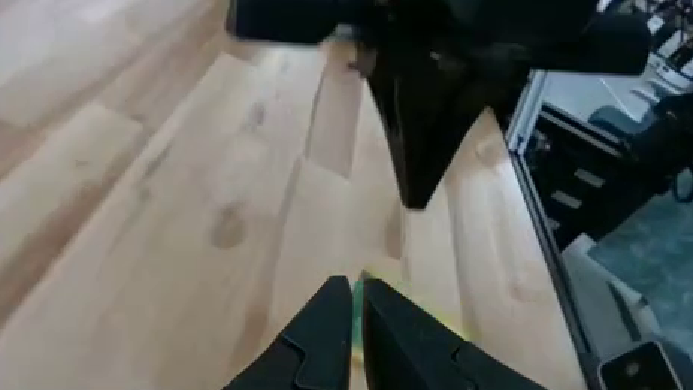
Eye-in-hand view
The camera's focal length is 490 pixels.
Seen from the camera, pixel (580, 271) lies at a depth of 2365 mm.
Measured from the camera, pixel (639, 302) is 2386 mm away.
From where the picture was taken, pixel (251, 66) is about 422 mm away.
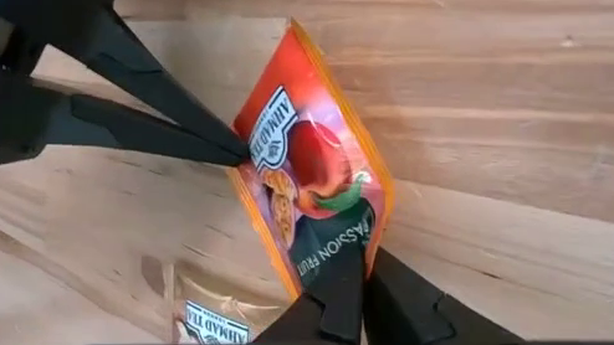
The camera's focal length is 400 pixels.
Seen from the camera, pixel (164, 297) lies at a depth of 185 mm.
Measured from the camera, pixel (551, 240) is 92 mm away.
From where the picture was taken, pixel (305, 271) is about 133 mm away.
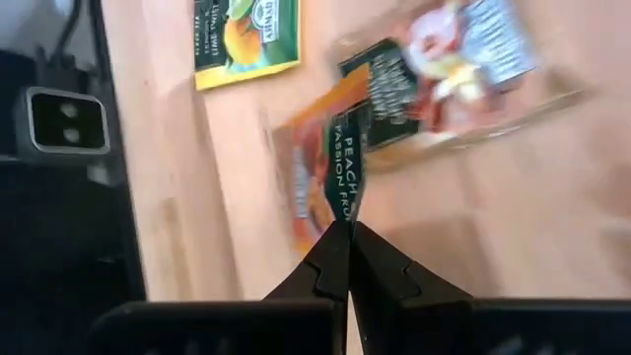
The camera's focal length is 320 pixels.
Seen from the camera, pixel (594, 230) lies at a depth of 99 mm.
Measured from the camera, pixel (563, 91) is 102 mm away.
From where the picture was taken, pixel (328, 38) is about 148 mm away.
